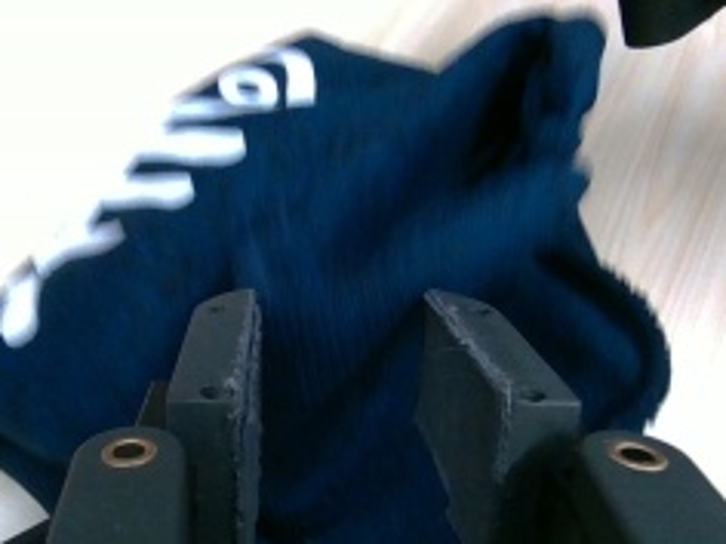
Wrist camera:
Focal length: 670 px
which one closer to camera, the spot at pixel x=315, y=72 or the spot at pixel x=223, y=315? The spot at pixel x=223, y=315 is closer to the camera.
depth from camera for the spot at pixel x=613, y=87 Roughly 13.5 inches.
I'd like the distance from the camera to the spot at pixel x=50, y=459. It's roughly 5.8 inches from the lens.
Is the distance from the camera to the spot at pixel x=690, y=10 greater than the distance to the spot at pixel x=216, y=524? Yep.
